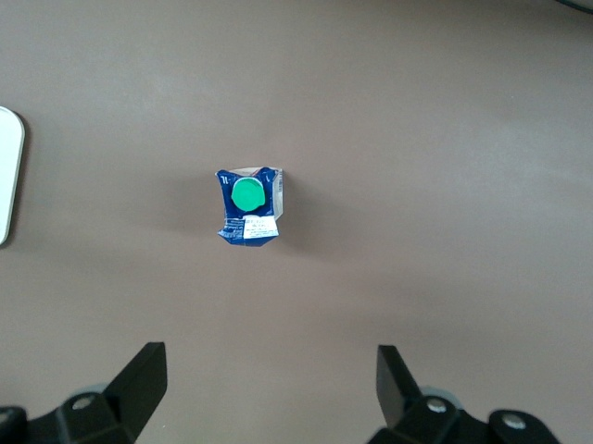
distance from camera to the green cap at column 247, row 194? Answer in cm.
35.9

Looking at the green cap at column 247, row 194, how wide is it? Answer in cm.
3.3

